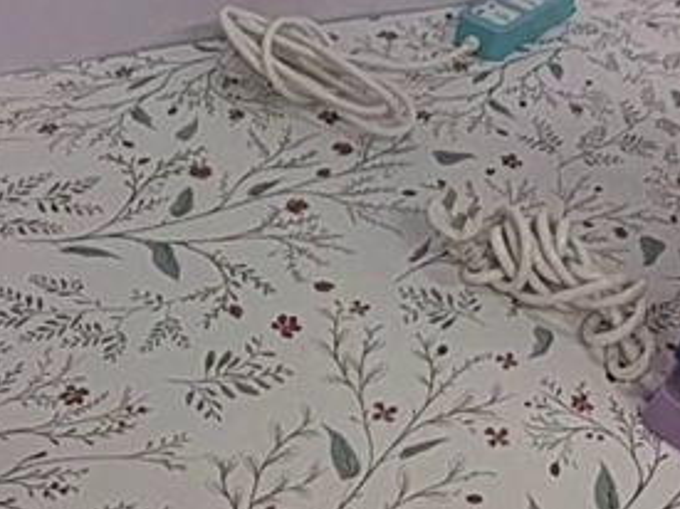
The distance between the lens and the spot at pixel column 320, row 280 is 51 cm.
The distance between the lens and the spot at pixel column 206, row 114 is 63 cm.
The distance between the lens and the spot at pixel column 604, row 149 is 65 cm.
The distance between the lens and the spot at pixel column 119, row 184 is 56 cm.
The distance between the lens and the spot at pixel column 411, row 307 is 50 cm.
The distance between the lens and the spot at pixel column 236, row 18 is 63 cm.
